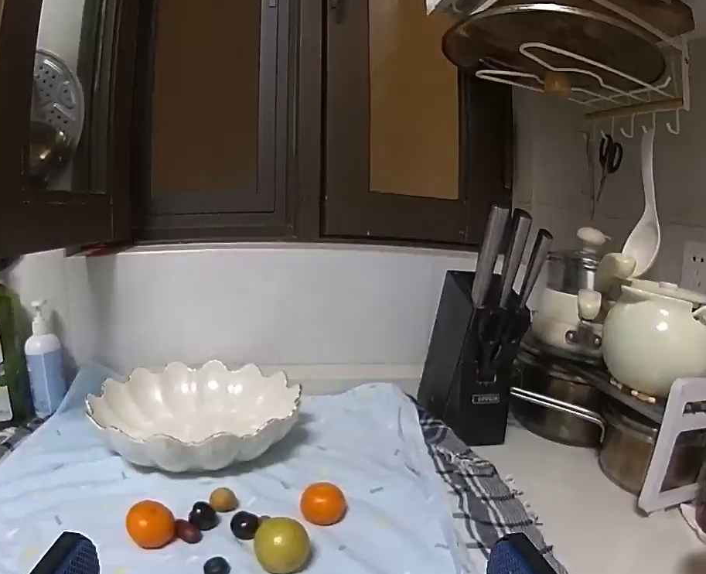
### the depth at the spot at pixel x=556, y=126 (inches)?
Maybe 30.0 in.

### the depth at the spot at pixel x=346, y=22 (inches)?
Maybe 29.9 in.

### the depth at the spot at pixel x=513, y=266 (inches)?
Maybe 22.3 in.

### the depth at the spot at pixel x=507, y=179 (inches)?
Maybe 33.7 in.

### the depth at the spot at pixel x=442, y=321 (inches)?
Maybe 26.7 in.

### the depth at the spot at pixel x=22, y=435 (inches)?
Maybe 20.4 in.

